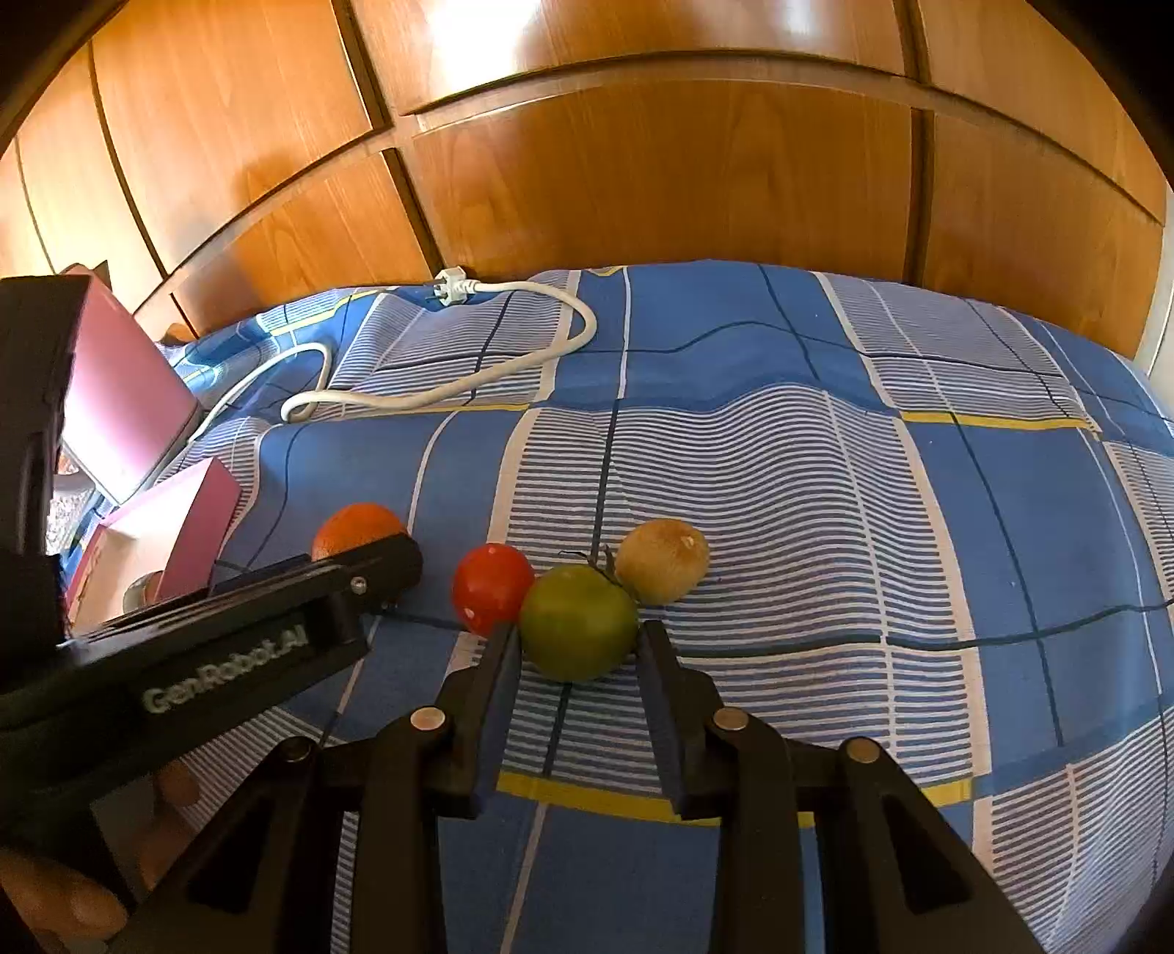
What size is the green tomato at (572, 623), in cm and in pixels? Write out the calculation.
Actual size ≈ 3.1 cm
Endpoints: (527, 592), (624, 659)
Size in pixels = √((624 − 527)² + (659 − 592)²) = 118 px
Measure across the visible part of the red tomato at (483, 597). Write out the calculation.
Actual size ≈ 2.8 cm
Endpoints: (469, 629), (508, 546)
Size in pixels = √((508 − 469)² + (629 − 546)²) = 92 px
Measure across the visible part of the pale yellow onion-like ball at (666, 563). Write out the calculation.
Actual size ≈ 2.4 cm
Endpoints: (633, 529), (691, 589)
Size in pixels = √((691 − 633)² + (589 − 529)²) = 83 px
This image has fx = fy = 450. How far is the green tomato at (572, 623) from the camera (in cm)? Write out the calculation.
Distance = focal length × actual size / size in pixels = 450 × 3.1 / 118 = 11.8 cm
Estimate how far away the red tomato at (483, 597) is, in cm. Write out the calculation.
Distance = focal length × actual size / size in pixels = 450 × 2.8 / 92 = 13.7 cm
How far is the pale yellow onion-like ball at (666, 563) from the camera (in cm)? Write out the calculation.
Distance = focal length × actual size / size in pixels = 450 × 2.4 / 83 = 13.0 cm
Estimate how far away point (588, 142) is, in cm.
22.9
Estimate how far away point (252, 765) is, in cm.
11.7
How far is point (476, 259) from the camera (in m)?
0.314
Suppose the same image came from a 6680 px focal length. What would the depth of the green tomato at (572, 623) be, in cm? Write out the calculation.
Distance = focal length × actual size / size in pixels = 6680 × 3.1 / 118 = 175.5 cm
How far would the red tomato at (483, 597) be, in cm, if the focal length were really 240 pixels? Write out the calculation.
Distance = focal length × actual size / size in pixels = 240 × 2.8 / 92 = 7.3 cm
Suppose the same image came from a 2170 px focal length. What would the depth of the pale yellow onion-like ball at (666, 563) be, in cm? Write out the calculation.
Distance = focal length × actual size / size in pixels = 2170 × 2.4 / 83 = 62.7 cm
